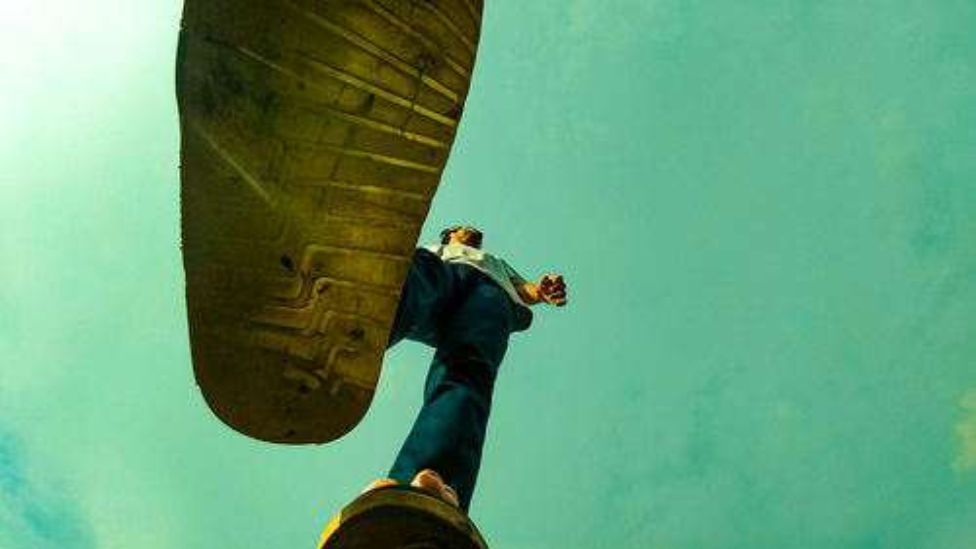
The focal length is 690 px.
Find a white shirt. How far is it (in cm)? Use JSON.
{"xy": [490, 270], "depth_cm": 229.6}
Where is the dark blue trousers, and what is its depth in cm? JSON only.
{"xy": [453, 366], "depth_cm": 162.8}
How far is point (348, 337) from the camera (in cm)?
136.3
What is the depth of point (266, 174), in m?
1.21
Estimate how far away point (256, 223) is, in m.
1.23
